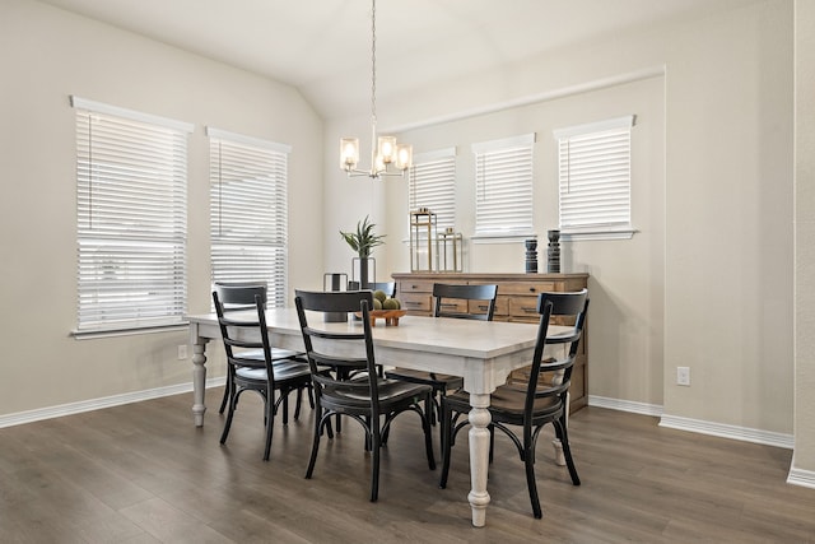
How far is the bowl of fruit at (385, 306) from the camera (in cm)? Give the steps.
Opposite edges: (369, 311), (406, 311)
Actual size ≈ 21.2 cm
Size in the image = 406 − 369 = 37 px
Focal length ≈ 530 px
Distance = focal length × actual size ÷ size in the image = 530 × 21.2 ÷ 37 = 303.7 cm
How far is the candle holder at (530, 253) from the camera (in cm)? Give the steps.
Opposite edges: (531, 238), (531, 273)
Actual size ≈ 28.9 cm
Size in the image = 273 − 238 = 35 px
Distance = focal length × actual size ÷ size in the image = 530 × 28.9 ÷ 35 = 437.6 cm
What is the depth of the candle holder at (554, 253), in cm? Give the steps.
Opposite edges: (553, 229), (553, 273)
Actual size ≈ 35.1 cm
Size in the image = 273 − 229 = 44 px
Distance = focal length × actual size ÷ size in the image = 530 × 35.1 ÷ 44 = 422.8 cm
